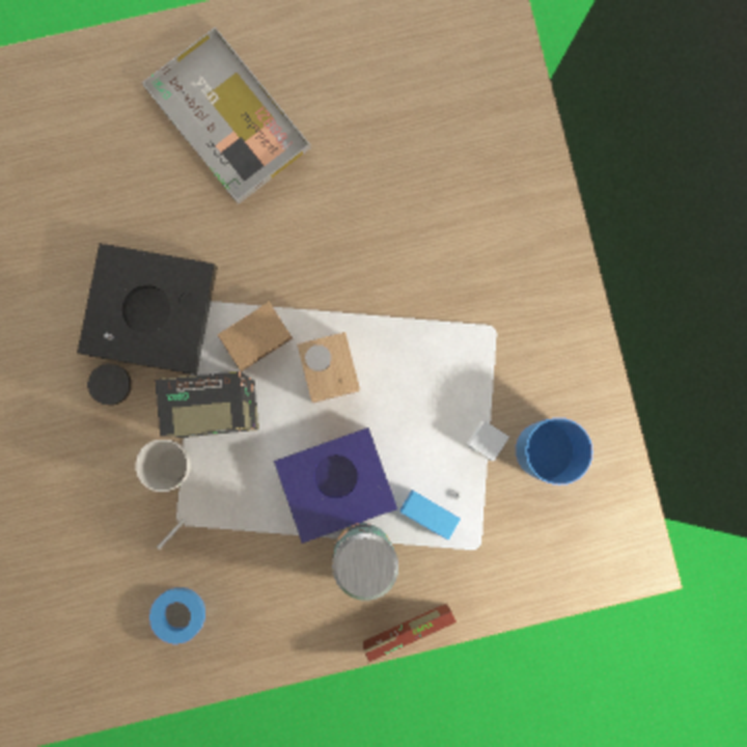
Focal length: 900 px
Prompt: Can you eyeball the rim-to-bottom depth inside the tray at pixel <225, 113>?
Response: ~0.5 inches

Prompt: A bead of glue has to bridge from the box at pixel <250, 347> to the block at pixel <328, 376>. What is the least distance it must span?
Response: ~0.5 inches

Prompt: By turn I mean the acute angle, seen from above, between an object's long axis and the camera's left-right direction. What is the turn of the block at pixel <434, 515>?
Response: ~30°

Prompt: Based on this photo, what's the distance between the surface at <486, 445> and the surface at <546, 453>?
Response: ~3.1 inches

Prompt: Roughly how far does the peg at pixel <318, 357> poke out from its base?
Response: ~0.7 inches

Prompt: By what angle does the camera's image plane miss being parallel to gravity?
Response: ~85°

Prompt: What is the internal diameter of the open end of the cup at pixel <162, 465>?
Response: ~2.1 inches

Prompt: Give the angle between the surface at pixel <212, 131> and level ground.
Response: ~0°

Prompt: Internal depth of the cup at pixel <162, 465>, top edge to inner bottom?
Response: ~2.5 inches

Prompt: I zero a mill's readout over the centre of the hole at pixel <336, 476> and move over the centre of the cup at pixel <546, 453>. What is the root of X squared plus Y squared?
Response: ~9.4 inches

